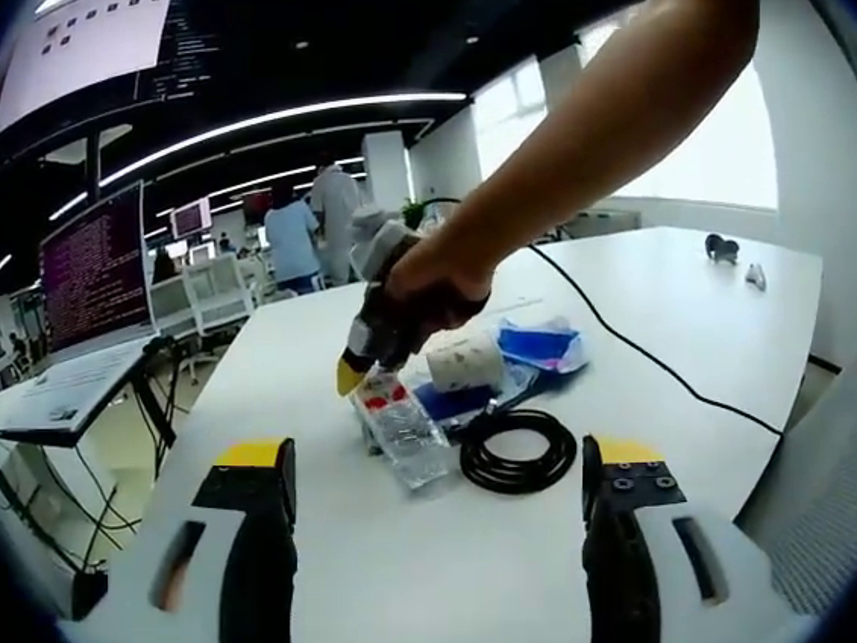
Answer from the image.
Operator: How far does the white roll extend at its longest? Answer in inches. Tell me briefly.
Robot: About 3.3 in, I think.
Operator: Give your best guess for how wide the white roll is. Answer in inches. Tell me briefly.
Robot: 2.2 in
Operator: Where along the depth axis is the white roll, counting from the camera? Answer in inches. Tell me briefly.
Robot: Roughly 14.5 in.
